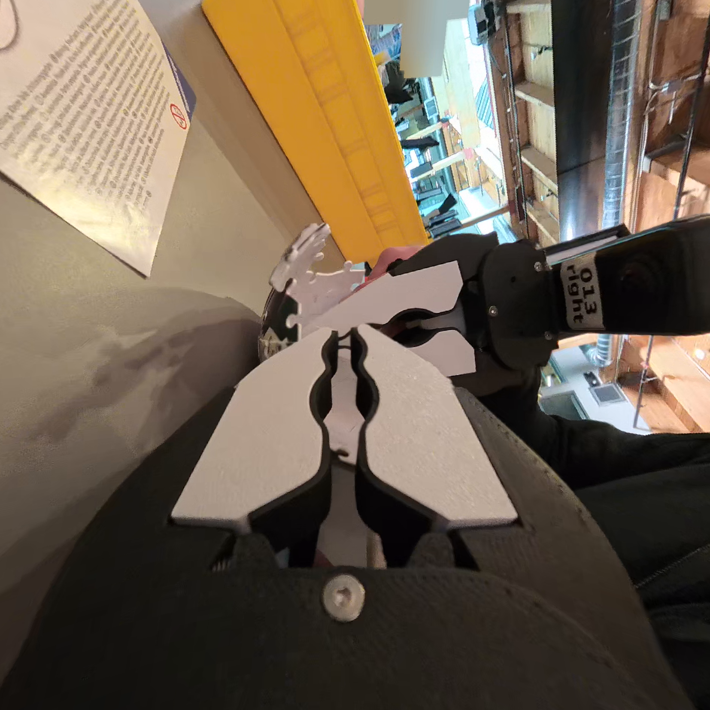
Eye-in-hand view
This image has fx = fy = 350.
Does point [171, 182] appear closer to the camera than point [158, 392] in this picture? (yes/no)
No
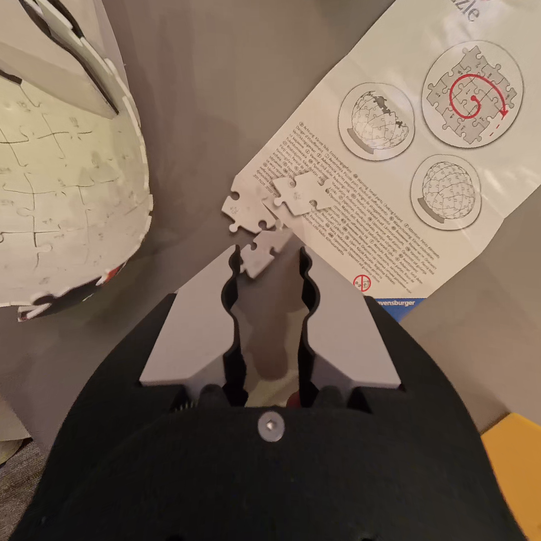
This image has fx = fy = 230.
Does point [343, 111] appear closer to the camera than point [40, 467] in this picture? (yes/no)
Yes
